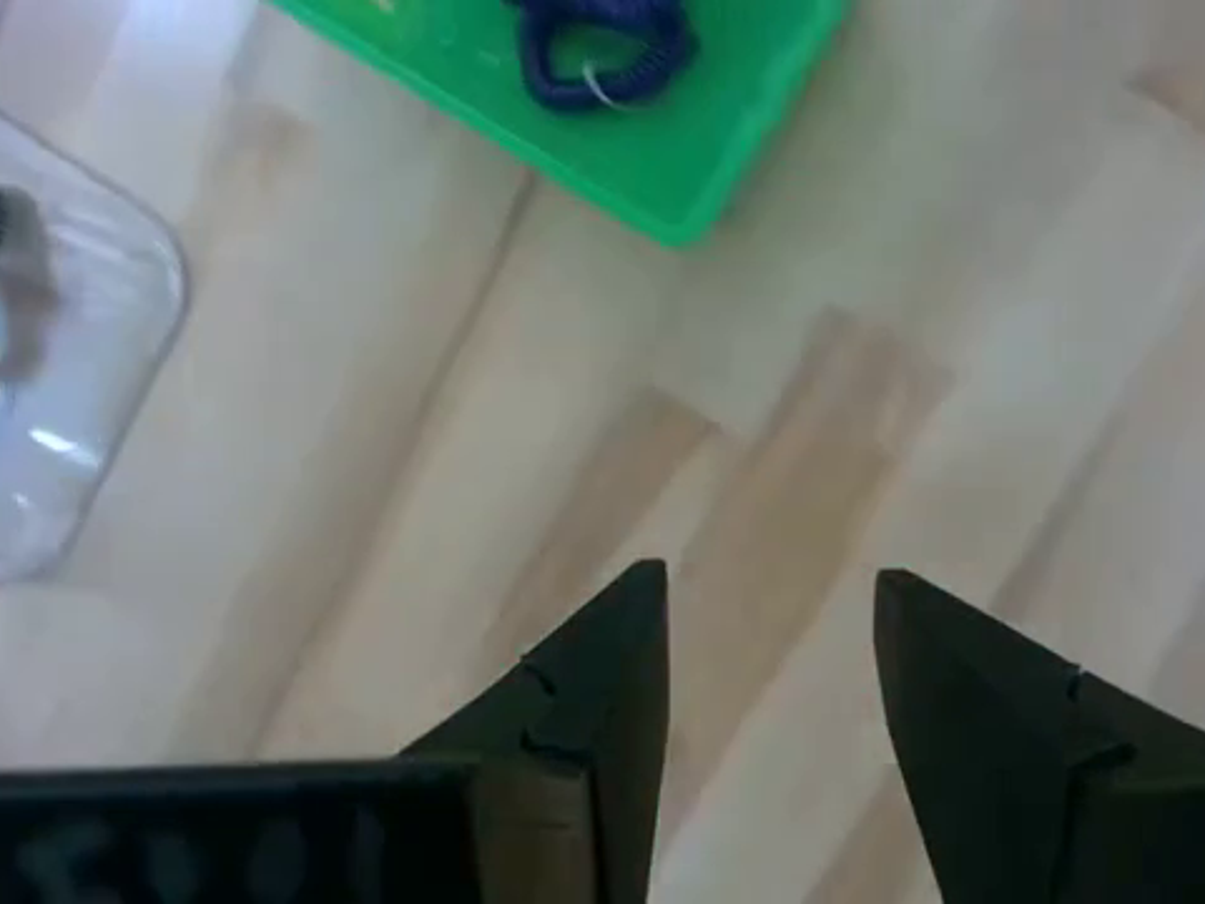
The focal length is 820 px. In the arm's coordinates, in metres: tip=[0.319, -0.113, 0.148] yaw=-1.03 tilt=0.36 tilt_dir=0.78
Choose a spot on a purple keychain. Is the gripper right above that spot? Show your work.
Purple keychain: pixel (603, 38)
Spot straight below the gripper: (783, 516)
Offset right in the picture ≈ -0.056 m
Offset up in the picture ≈ 0.154 m
Picture right, in the arm's axes = (cos(yaw), sin(yaw)) = (cos(-1.03), sin(-1.03)) = (0.515, -0.857)
Picture up, in the arm's axes = (-sin(yaw), cos(yaw)) = (0.857, 0.515)
Move = offset right · picture right + offset up · picture up = -0.056 · (0.515, -0.857) + 0.154 · (0.857, 0.515) = (0.103, 0.127) m
New position = tip + move = (0.319, -0.113) + (0.103, 0.127) = (0.422, 0.014) m
Distance to move = √(0.103² + 0.127²) = 0.164 m
Lined up (within 0.02 m)? 0.164 ≥ 0.02, so no
